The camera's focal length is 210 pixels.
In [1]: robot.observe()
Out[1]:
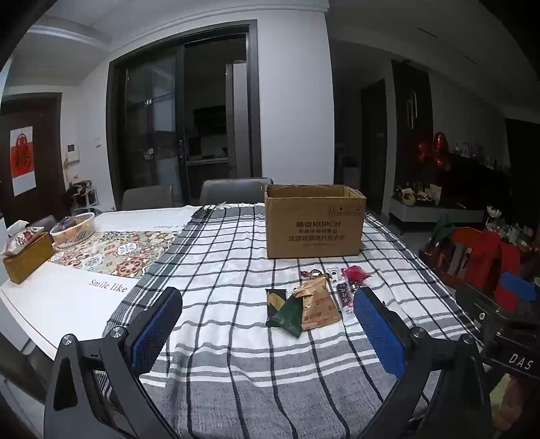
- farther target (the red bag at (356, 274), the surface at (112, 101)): The surface at (112, 101).
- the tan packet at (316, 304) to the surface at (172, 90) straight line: 202.5 centimetres.
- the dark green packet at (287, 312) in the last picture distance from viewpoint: 31.2 centimetres.
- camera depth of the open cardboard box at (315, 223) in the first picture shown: 45.9 centimetres.
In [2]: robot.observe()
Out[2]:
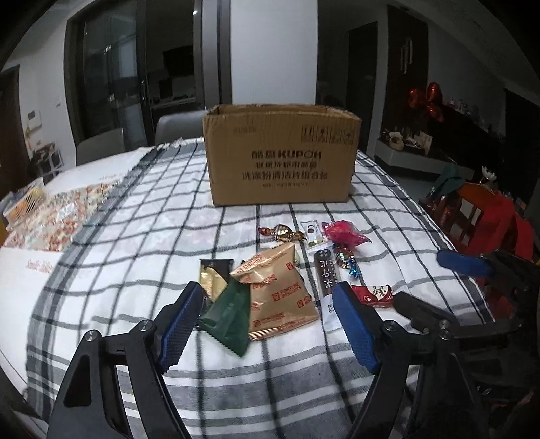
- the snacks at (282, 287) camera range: 17.3 centimetres.
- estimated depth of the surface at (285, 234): 26.9 centimetres.
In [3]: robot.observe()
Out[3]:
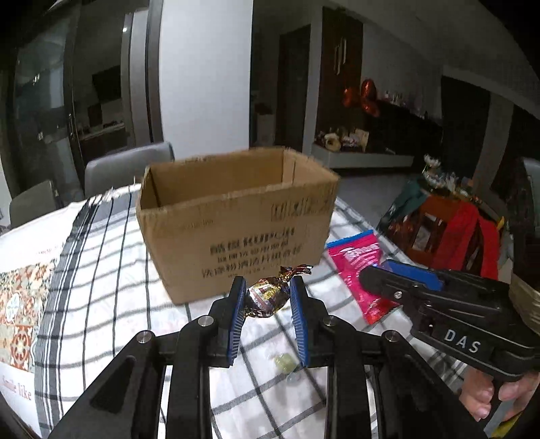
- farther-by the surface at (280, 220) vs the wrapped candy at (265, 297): 12.2 centimetres.
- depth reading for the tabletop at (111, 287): 26.4 centimetres.
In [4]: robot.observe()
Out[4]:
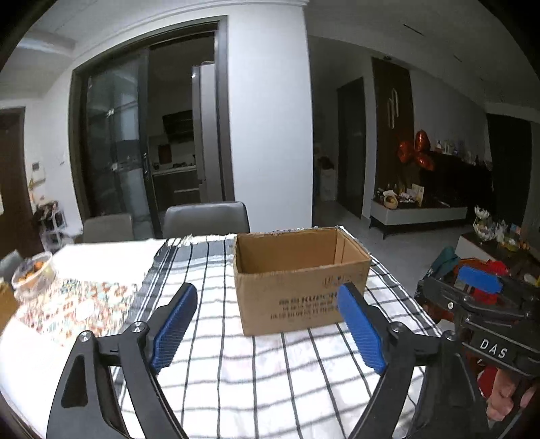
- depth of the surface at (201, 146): 157.8 centimetres.
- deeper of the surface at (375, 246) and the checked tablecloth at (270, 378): The surface at (375, 246).
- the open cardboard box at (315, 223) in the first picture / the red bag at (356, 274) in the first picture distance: 14.9 centimetres.
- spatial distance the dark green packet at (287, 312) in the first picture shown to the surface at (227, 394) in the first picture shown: 15.9 centimetres.
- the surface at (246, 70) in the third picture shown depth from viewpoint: 107.3 centimetres.
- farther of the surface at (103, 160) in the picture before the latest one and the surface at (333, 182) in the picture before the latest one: The surface at (103, 160) in the picture before the latest one.
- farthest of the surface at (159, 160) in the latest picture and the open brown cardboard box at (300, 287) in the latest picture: The surface at (159, 160) in the latest picture.
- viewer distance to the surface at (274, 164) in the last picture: 145.6 centimetres.
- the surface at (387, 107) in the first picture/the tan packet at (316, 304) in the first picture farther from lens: The surface at (387, 107) in the first picture.
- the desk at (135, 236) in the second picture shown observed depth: 28.6 centimetres.
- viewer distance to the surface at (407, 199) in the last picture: 213.1 centimetres.
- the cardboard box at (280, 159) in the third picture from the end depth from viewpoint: 29.2 centimetres.
